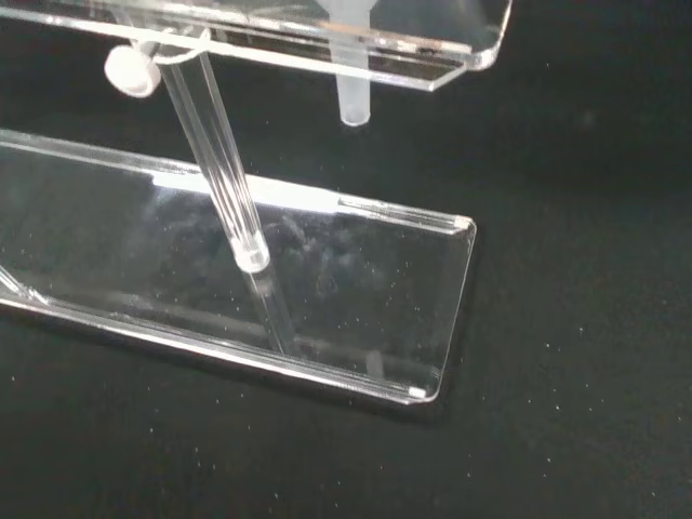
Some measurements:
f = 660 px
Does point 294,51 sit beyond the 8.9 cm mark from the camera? yes
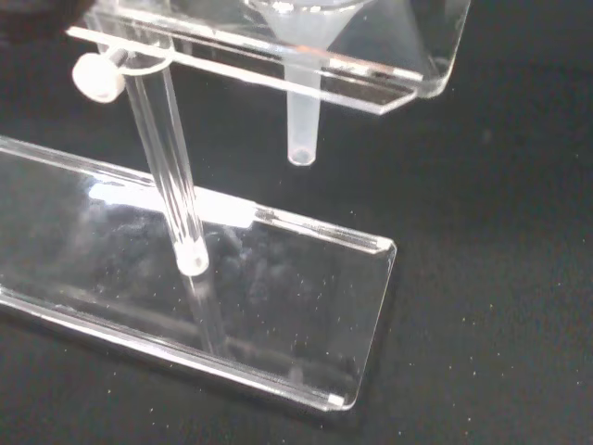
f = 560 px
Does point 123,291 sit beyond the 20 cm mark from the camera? yes
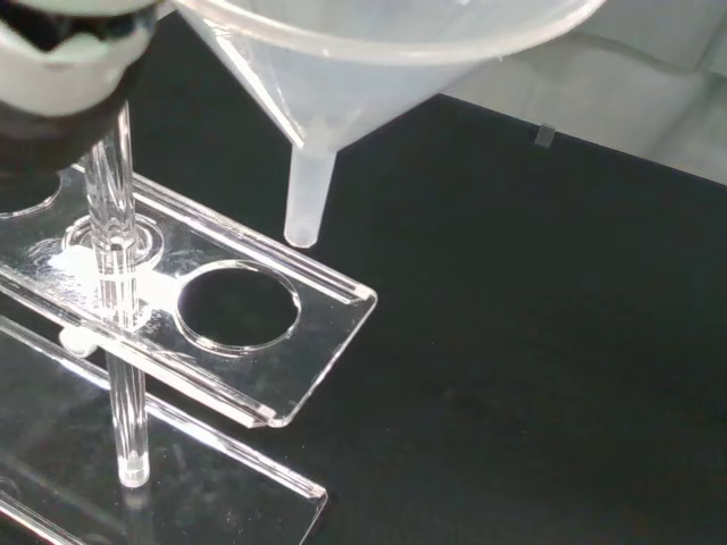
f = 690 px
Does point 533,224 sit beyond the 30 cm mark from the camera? yes
